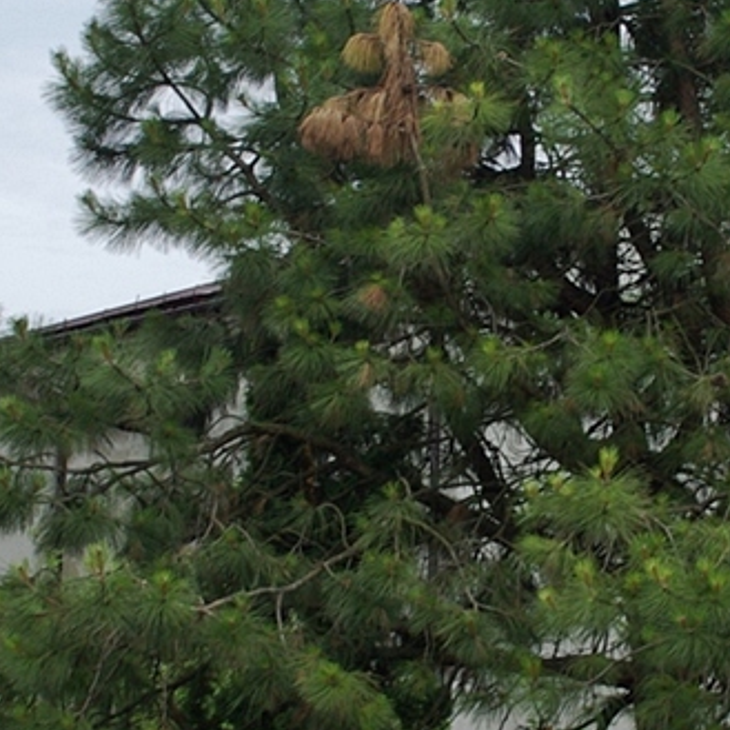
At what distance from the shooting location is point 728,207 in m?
12.9

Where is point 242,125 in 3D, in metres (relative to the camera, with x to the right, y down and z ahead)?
(-0.76, -1.50, 14.98)

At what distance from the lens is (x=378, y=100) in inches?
533

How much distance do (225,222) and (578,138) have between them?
233 cm

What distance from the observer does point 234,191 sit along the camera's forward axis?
1510 centimetres

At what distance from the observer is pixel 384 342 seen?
1365 cm

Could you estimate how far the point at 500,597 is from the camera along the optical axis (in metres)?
13.1

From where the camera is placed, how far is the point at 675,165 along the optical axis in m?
12.8

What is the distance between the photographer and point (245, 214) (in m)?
14.1

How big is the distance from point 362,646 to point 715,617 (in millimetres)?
2895

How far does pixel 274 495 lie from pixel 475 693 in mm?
2149

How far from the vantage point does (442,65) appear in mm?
13548

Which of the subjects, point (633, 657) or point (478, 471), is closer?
point (633, 657)

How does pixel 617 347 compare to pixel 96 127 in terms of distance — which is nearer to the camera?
pixel 617 347

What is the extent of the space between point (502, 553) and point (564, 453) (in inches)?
34.1

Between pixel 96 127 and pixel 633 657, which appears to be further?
pixel 96 127

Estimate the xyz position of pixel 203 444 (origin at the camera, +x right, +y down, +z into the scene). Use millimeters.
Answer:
(-969, 479, 14372)

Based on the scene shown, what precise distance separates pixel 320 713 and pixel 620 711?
5.85 ft

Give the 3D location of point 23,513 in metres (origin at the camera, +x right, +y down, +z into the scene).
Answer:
(-2.02, 0.88, 14.28)

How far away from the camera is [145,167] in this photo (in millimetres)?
15086

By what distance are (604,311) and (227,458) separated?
8.08 ft
